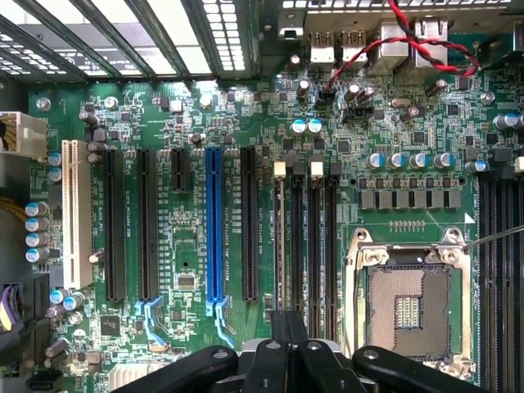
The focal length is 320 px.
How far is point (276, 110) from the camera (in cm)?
19.7
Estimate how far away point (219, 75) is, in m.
0.191
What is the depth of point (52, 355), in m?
0.187
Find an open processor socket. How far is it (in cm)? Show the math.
Location: (407, 307)
Edges: (345, 304), (470, 303)
Span in the image = √((470 - 345)² + (304 - 303)²) = 125 px
Real span ≈ 7.7 cm
Depth = focal length · real span / span in the image = 320 · 7.7 / 125 = 19.7 cm
